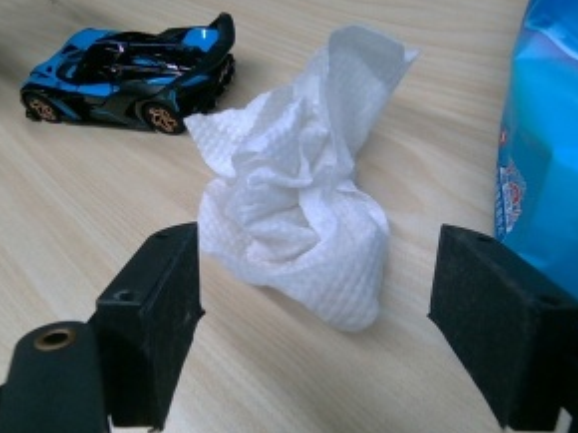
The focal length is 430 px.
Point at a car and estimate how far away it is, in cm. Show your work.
Location: (124, 78)
Edge pixels: (20, 94), (234, 69)
Apparent span = sqrt((234 - 20)**2 + (94 - 69)**2) = 215 px
True span ~ 12.9 cm
Depth = focal length * true span / apparent span = 430 * 12.9 / 215 = 25.8 cm
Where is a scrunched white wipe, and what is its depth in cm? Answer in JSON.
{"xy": [291, 214], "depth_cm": 14.6}
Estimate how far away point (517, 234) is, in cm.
13.9
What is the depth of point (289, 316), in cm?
16.3
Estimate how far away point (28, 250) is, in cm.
20.9
